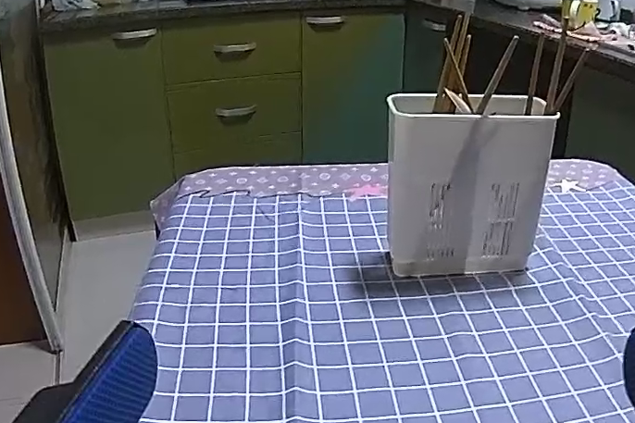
Prompt: Say someone nudges the white plastic utensil holder at pixel (470,182) straight away from the middle of the picture. Would it slide left or right?
Response: right

Prompt: To centre the white plastic utensil holder at pixel (470,182) in view, should the wrist camera pan left or right?
Response: right

